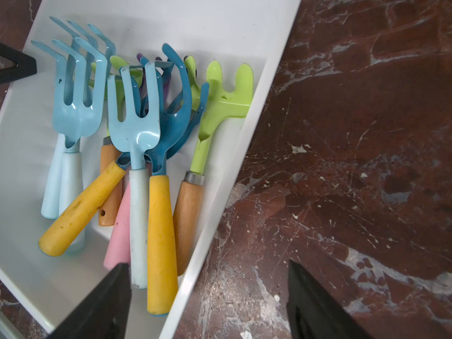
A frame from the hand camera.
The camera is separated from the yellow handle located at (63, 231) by 19 centimetres.
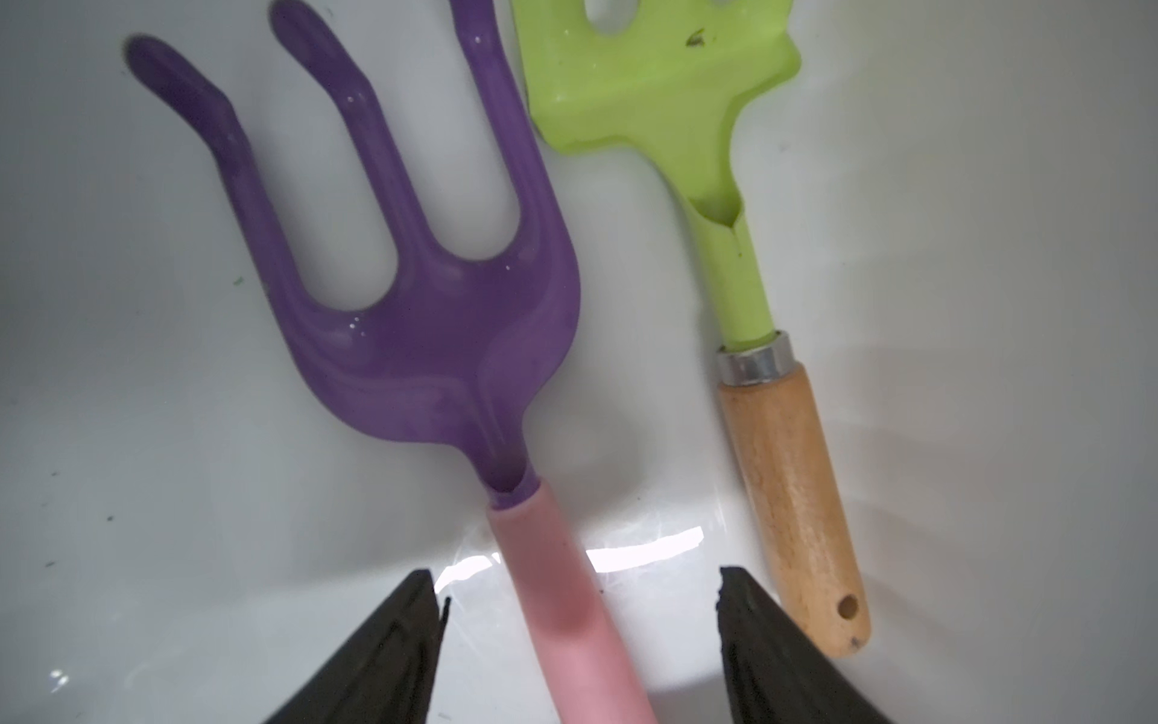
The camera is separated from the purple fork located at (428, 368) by 10 centimetres.
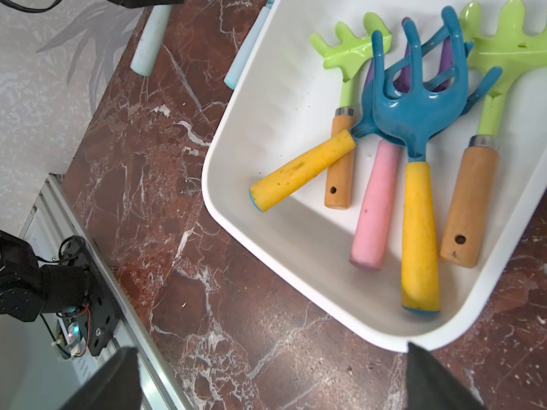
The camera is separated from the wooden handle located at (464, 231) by 23 centimetres.
